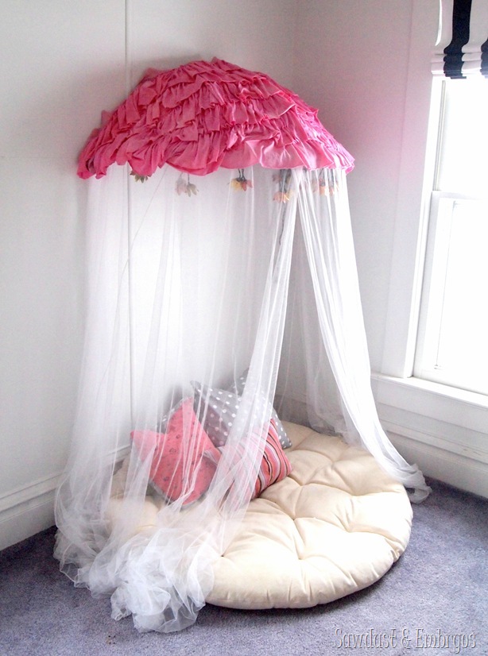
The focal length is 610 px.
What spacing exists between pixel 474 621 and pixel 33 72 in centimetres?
229

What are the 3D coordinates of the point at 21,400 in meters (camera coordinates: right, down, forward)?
(-0.81, 0.26, 2.20)

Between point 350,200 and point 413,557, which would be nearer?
point 413,557

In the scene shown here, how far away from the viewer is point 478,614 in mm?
1965

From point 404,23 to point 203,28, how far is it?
837 millimetres

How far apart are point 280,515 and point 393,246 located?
1275mm

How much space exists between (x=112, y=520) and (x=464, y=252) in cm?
184

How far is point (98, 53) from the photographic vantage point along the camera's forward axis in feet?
7.09

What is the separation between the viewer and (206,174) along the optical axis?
6.20 feet

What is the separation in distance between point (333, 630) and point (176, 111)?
172 cm

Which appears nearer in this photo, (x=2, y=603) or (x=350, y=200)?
(x=2, y=603)

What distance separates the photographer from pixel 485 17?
2268 mm

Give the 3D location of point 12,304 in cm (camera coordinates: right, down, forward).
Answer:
(-80, -8, 210)

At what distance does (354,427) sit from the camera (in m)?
2.67

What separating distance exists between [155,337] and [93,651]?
98 cm

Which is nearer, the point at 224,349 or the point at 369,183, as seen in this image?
the point at 224,349

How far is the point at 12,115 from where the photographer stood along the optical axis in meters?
1.98

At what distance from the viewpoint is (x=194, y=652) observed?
1.80 meters

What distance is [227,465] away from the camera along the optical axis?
221cm

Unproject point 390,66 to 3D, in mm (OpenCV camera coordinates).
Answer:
(627, -1120, 2590)

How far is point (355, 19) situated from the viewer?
2.67 metres
